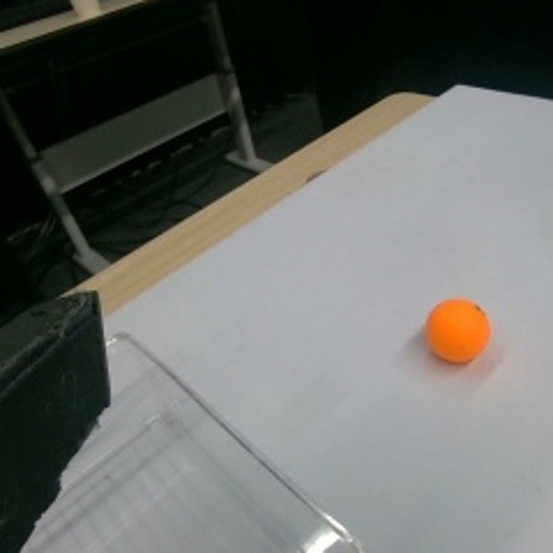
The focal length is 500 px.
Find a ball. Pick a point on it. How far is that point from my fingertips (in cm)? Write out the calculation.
Where the fingertips would meet: at (349, 309), depth ≈ 11.4 cm
Ball: at (457, 332), depth ≈ 31.0 cm
Ahead = object depth - fingertip depth = 31.0 - 11.4 = 19.6 cm
Right of the fingertips ≈ 8.4 cm
Down from the fingertips ≈ 2.7 cm
Total distance = √(ahead² + right² + down²) = √(19.6² + 8.4² + 2.7²) = 21.5 cm
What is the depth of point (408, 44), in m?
1.05
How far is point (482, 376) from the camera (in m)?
0.32
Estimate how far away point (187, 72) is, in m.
1.92
